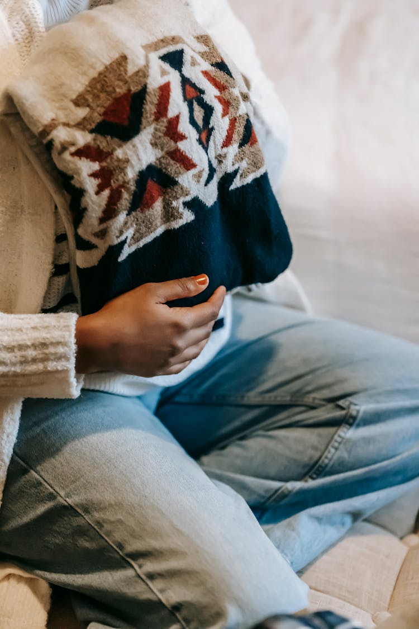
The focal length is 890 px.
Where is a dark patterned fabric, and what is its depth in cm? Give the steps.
Location: (167, 175)
Edges: (91, 12), (197, 301)
Span in the image = sqrt((197 - 91)^2 + (301 - 12)^2) = 308 px
True span: about 29.0 cm
Depth = focal length * true span / span in the image = 890 * 29.0 / 308 = 83.8 cm
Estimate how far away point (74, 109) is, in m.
0.808
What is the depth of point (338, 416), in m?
1.018
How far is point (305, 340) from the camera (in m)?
1.122
